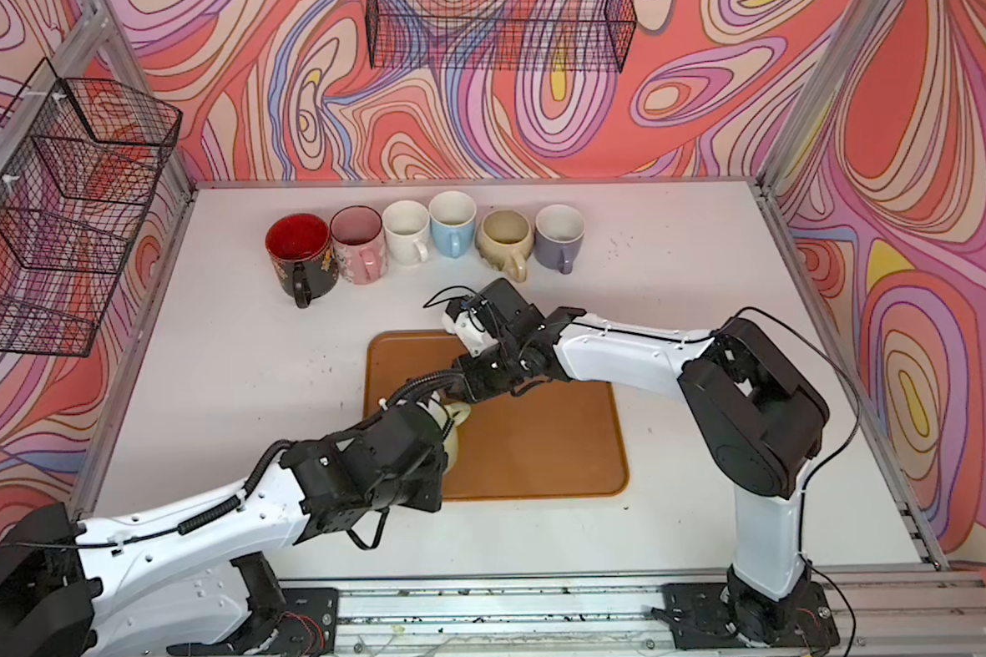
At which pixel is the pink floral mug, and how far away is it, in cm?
(356, 240), 100.4 cm
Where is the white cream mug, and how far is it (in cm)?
(405, 221), 107.1 cm
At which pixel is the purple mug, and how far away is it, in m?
(558, 235), 1.108 m
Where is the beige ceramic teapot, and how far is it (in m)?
(505, 232), 1.110 m
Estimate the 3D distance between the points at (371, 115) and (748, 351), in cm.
81.2
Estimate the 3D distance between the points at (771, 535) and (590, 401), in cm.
36.0
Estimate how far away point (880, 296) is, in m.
0.96
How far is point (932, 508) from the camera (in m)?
0.86
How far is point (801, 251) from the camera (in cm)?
117.8
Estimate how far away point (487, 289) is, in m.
0.76
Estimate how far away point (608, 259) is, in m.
1.12
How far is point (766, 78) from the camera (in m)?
1.10
